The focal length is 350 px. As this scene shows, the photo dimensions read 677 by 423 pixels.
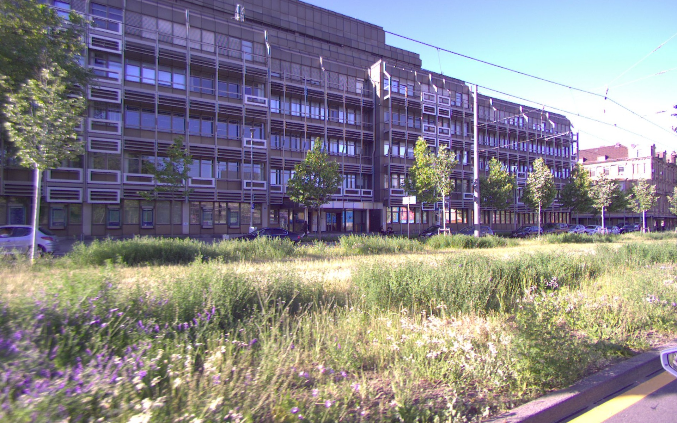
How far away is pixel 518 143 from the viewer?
6044 cm

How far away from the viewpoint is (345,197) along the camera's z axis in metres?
43.4

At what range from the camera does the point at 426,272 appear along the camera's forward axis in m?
5.79

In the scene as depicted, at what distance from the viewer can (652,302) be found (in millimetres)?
5272

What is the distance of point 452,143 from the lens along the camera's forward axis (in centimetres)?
4698

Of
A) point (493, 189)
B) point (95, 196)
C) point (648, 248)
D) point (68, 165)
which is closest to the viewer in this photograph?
point (648, 248)

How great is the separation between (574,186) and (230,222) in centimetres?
4916

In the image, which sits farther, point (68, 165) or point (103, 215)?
point (103, 215)

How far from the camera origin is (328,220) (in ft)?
142

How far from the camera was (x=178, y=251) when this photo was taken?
10.9 m

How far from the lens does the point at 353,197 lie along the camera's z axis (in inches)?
1730

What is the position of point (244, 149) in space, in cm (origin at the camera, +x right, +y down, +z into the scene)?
(-978, -627, 3507)

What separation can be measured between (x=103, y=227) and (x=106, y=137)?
722cm

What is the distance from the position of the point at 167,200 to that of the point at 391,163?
25.1m

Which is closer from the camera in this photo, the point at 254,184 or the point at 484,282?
the point at 484,282

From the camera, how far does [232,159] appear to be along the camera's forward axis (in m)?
35.1

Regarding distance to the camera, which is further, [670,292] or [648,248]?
[648,248]

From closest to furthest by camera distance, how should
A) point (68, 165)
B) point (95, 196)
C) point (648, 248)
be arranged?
point (648, 248), point (68, 165), point (95, 196)

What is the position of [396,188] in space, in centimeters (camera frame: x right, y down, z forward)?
(710, -314, 4409)

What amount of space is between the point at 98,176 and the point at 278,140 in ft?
57.7

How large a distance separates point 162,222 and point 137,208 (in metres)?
2.31

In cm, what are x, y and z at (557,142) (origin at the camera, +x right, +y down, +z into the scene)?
(4086, -1294, 6562)

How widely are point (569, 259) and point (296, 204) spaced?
2786cm
